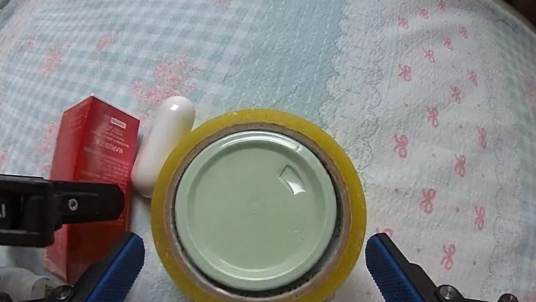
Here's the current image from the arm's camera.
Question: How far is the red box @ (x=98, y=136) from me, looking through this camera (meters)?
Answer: 0.126 m

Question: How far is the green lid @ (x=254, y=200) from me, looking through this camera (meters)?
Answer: 0.109 m

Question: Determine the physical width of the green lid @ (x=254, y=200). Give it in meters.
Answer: 0.069 m

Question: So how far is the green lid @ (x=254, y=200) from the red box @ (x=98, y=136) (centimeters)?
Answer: 9.2 cm

